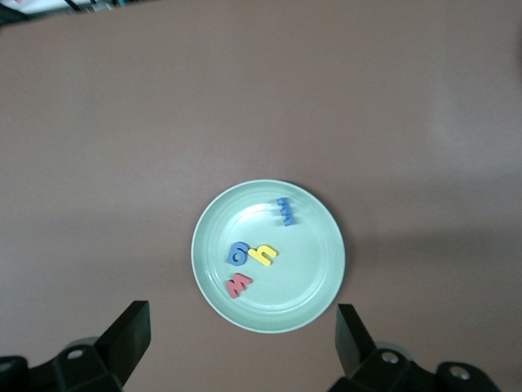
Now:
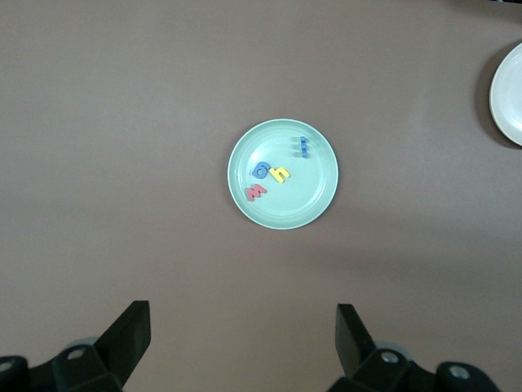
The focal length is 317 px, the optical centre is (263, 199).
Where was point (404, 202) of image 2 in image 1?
[457, 255]
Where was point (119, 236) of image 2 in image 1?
hidden
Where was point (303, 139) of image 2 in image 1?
[280, 202]
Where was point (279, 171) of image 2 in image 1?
[261, 251]
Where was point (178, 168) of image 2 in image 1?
[138, 272]
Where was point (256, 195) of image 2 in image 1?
[239, 289]
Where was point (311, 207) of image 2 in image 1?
[318, 292]
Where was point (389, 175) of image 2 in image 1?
[422, 221]
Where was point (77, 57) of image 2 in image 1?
[6, 168]
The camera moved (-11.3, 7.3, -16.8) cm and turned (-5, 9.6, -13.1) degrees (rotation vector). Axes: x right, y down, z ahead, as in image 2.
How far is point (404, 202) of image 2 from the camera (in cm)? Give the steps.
Match in image 1: (457, 255)
Lens distortion: small
With the camera's turn undone = (457, 255) rotated by (5, -9.6, 13.1) degrees = (376, 257)
Disparity in y = 257 - 202 = 55 px
Pixels from centre = 257 - 199 = 58 px
Depth = (focal length * move down - pixels from centre * move ahead) / disparity = (317 * 7.3 - 58 * (-16.8)) / 55 = (2314.1 - (-974.4)) / 55 = 3288.5 / 55 = 59.8 cm
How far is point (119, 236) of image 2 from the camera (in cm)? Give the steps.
Match in image 1: hidden, so can't triangulate
Depth by eye ≈ 61.7 cm
